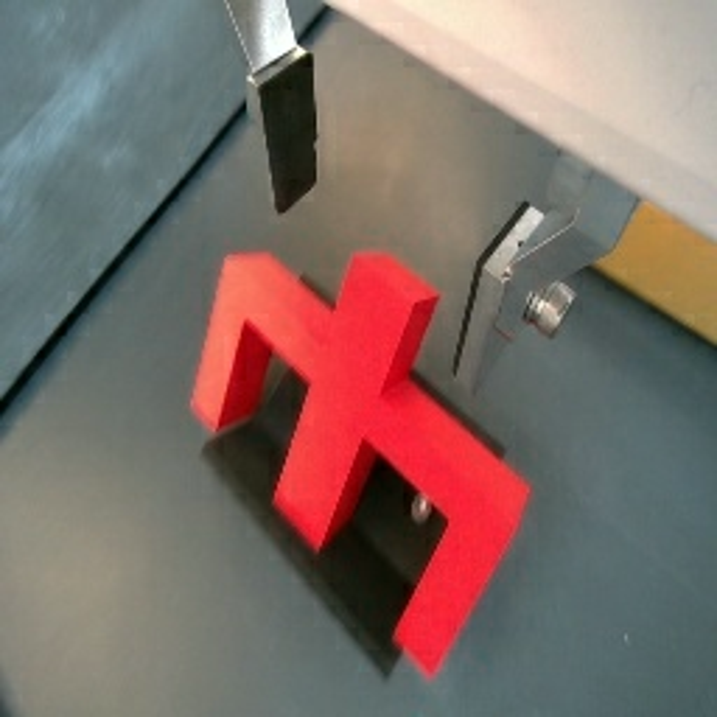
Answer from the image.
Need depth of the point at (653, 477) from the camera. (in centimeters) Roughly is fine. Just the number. 22
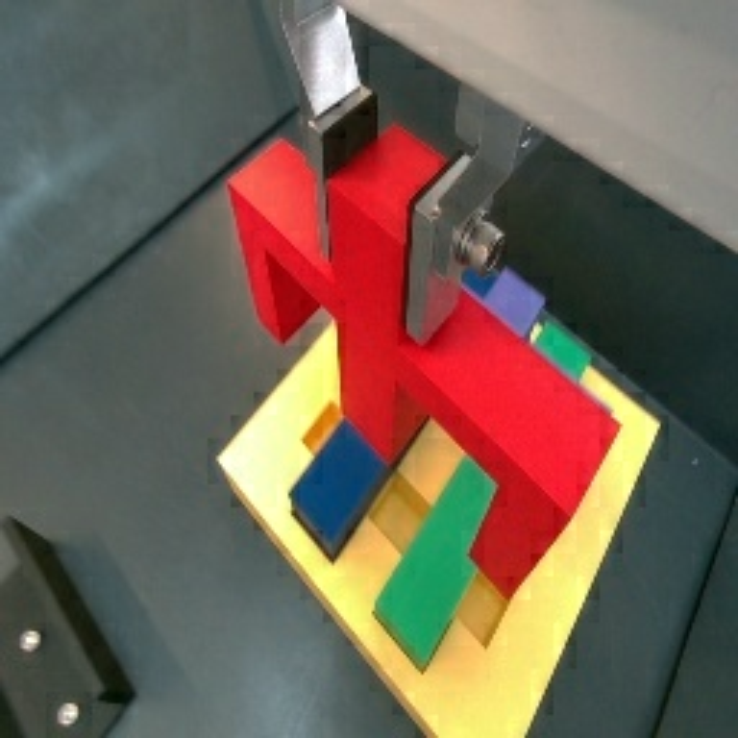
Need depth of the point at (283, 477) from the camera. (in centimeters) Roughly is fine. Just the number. 31
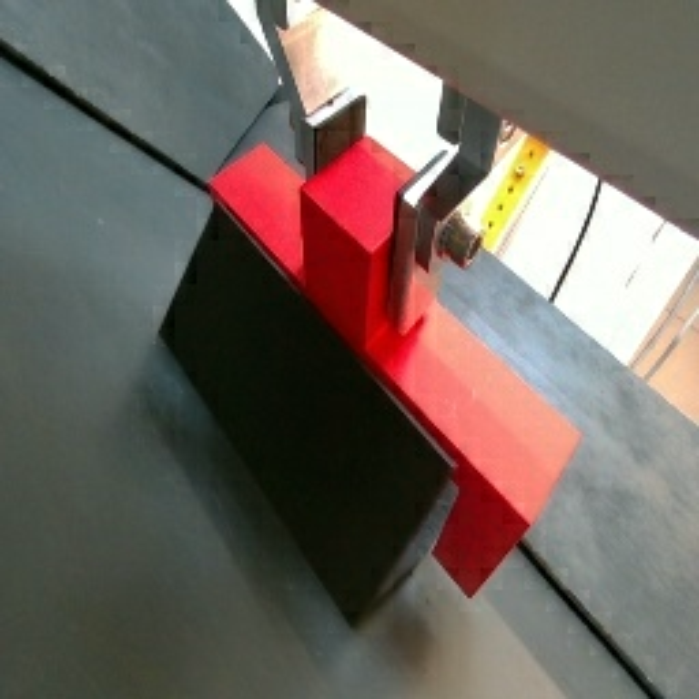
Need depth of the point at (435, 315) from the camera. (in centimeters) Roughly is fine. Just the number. 15
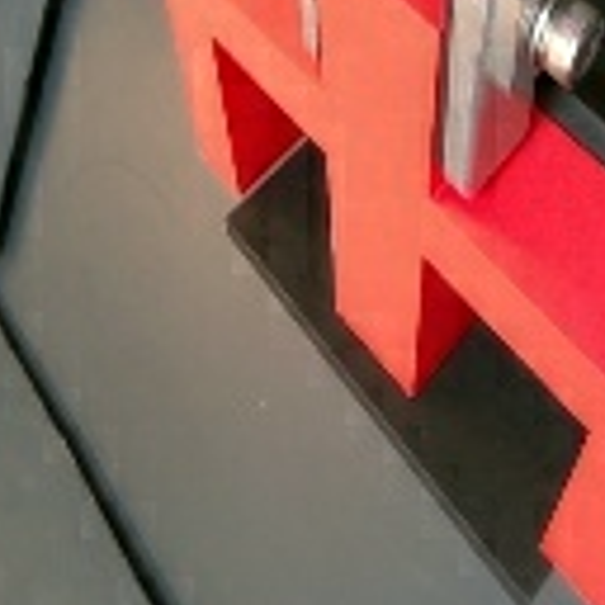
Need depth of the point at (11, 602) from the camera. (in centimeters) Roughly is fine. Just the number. 33
